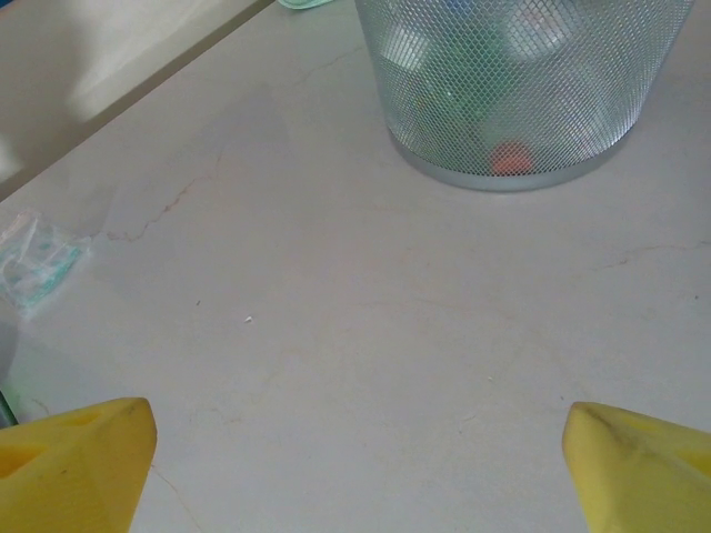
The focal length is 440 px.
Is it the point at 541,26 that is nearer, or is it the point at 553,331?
the point at 541,26

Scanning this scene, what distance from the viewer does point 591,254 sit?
0.965 ft

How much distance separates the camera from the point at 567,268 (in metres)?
0.292

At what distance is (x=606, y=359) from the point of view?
25.5 centimetres

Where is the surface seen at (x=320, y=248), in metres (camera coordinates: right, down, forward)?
(-0.026, -0.015, 0.348)

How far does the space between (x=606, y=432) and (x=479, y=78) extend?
238 millimetres

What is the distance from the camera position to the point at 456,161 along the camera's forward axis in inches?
13.03

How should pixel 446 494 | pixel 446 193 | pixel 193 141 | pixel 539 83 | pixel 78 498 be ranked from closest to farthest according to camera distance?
1. pixel 78 498
2. pixel 446 494
3. pixel 539 83
4. pixel 446 193
5. pixel 193 141

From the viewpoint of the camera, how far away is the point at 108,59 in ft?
1.807

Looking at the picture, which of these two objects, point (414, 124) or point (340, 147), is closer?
point (414, 124)

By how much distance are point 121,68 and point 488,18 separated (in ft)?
1.699

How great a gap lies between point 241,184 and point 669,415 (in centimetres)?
36.3

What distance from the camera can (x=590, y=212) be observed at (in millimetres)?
313

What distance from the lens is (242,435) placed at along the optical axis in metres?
0.276

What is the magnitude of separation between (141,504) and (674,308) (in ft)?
1.140

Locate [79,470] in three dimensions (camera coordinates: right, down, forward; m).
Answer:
(-0.045, 0.033, 0.071)

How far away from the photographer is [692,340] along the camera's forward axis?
0.822 feet
